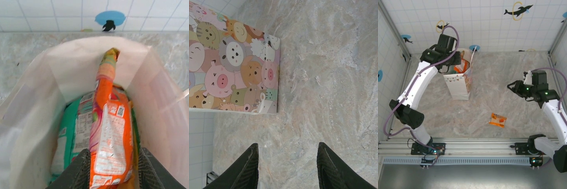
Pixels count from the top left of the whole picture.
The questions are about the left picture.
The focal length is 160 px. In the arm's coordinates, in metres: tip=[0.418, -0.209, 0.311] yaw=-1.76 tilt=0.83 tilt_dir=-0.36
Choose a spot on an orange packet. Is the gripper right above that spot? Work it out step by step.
Orange packet: pixel (111, 137)
Spot straight below the gripper: (99, 156)
Offset right in the picture ≈ 0.014 m
Offset up in the picture ≈ 0.023 m
Picture right, in the arm's axes = (cos(yaw), sin(yaw)) = (cos(-1.76), sin(-1.76)) = (-0.188, -0.982)
Picture up, in the arm's axes = (-sin(yaw), cos(yaw)) = (0.982, -0.188)
Move = offset right × picture right + offset up × picture up = 0.014 × (-0.188, -0.982) + 0.023 × (0.982, -0.188) = (0.020, -0.018) m
Target = tip + move = (0.418, -0.209) + (0.020, -0.018) = (0.438, -0.227) m
Length of the move = √(0.020² + (-0.018)²) = 0.027 m
Lined up (within 0.02 m)? 0.027 ≥ 0.02, so no
